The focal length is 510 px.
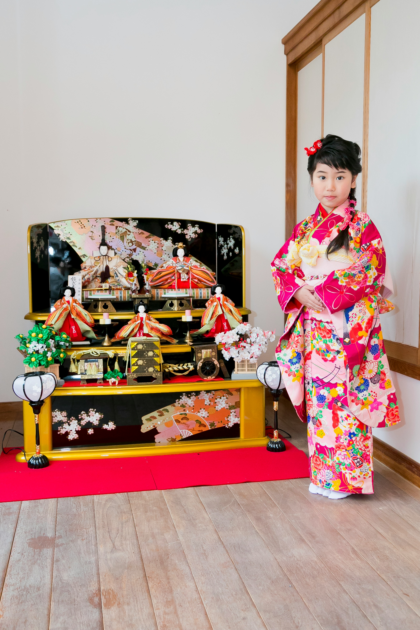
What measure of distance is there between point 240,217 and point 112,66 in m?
1.27

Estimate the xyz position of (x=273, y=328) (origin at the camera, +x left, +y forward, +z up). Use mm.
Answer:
(-457, 3668, -98)

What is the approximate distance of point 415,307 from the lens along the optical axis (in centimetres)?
229

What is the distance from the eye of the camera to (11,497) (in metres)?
2.10

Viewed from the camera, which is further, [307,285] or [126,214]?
[126,214]

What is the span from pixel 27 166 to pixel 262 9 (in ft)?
6.25

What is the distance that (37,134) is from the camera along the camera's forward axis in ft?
10.6

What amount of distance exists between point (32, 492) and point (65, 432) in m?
0.43

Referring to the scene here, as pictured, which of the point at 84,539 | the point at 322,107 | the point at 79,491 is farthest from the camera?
the point at 322,107

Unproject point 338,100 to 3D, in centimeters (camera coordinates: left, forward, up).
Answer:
(-74, 295, 124)

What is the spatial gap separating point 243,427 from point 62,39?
103 inches

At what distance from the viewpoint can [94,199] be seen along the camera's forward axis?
10.9 ft

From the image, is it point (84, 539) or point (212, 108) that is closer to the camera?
point (84, 539)

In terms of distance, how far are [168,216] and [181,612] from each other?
2.52 m

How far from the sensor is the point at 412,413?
90.2 inches

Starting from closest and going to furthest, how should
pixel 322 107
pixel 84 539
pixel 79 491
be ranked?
pixel 84 539
pixel 79 491
pixel 322 107

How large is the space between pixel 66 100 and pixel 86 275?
1.14 meters

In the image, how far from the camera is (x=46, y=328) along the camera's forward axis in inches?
102

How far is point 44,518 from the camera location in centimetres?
193

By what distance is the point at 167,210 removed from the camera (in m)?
3.43

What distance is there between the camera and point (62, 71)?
3229mm

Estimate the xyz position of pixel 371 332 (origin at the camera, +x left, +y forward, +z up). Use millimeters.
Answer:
(-659, 2084, -70)

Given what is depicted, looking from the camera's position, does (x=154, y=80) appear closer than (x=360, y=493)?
No
